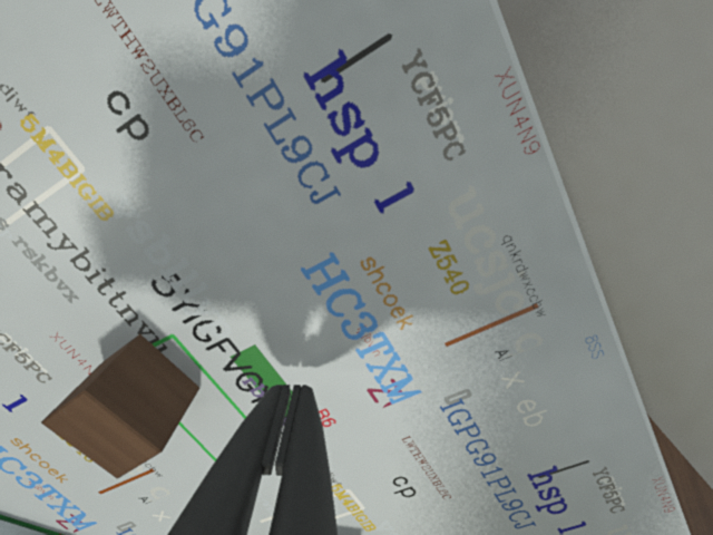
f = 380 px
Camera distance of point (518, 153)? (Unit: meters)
0.095 m
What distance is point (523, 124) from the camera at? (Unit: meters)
0.092 m
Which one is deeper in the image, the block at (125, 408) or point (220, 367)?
point (220, 367)
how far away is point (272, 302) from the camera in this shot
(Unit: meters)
0.115 m
